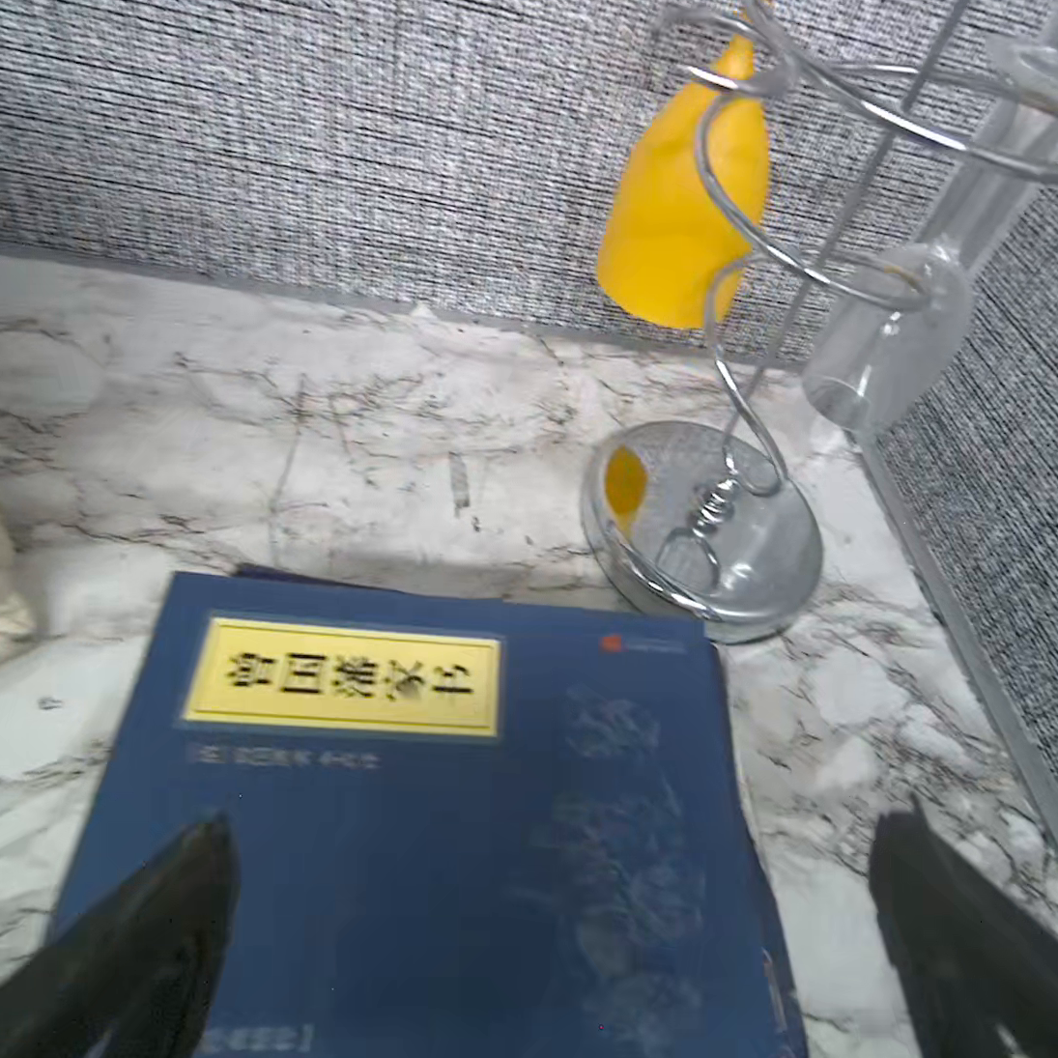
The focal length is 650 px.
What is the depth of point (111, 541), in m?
0.316
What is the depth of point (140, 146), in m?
0.425
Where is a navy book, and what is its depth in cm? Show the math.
Pixel: (508, 909)
Edge pixels: (84, 830), (745, 826)
Apparent span = √((745 - 84)² + (830 - 826)²) = 661 px
Actual span ≈ 19.9 cm
Distance from the camera = focal length × actual span / apparent span = 650 × 19.9 / 661 = 19.6 cm
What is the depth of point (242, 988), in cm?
17.2
